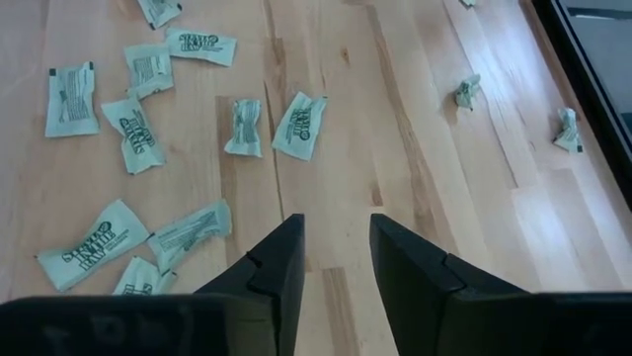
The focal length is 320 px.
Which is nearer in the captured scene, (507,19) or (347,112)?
(347,112)

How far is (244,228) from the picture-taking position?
0.242m

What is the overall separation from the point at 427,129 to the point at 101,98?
0.283m

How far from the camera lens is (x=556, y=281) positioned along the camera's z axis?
28.2cm

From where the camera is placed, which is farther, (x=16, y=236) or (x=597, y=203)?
(x=597, y=203)

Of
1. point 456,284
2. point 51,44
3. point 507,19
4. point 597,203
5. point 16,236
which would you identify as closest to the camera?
point 456,284

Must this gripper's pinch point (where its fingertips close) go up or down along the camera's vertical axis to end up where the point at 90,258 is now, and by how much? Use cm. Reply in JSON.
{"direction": "down", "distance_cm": 3.6}

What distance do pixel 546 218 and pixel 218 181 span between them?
0.303 meters

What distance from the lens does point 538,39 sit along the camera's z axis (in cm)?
39.1

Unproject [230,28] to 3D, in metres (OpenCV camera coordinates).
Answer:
(-0.079, -0.139, 0.301)

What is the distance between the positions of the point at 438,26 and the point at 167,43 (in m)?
0.287

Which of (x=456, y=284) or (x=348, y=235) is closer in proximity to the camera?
(x=456, y=284)

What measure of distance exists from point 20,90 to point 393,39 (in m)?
0.333

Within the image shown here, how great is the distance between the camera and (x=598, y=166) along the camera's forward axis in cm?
33.9

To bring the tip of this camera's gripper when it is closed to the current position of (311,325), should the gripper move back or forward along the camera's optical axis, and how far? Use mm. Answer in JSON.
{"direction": "forward", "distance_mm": 120}

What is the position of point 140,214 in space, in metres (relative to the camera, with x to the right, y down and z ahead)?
(-0.125, 0.027, 0.230)

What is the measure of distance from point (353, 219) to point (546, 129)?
0.812 ft

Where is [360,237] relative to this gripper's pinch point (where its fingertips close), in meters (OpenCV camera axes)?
(0.027, 0.031, 0.150)

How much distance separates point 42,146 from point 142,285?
5.00 inches

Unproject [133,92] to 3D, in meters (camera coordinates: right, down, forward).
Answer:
(-0.145, -0.067, 0.255)

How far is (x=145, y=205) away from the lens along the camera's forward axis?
9.17 inches

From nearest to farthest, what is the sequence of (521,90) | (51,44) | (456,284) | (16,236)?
(456,284) < (16,236) < (51,44) < (521,90)

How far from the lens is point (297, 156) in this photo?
0.886ft

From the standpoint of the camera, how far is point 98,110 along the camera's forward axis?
0.813ft

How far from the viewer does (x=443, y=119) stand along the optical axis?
1.042 feet

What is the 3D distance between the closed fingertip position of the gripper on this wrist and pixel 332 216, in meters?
0.151

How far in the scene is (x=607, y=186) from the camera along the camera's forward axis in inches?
13.07
